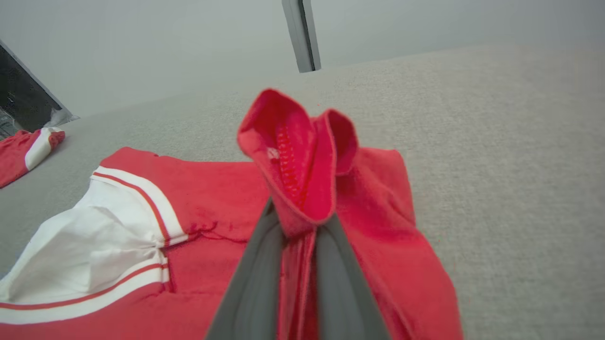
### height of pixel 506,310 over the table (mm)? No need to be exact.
0 mm

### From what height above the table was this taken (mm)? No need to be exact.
137 mm

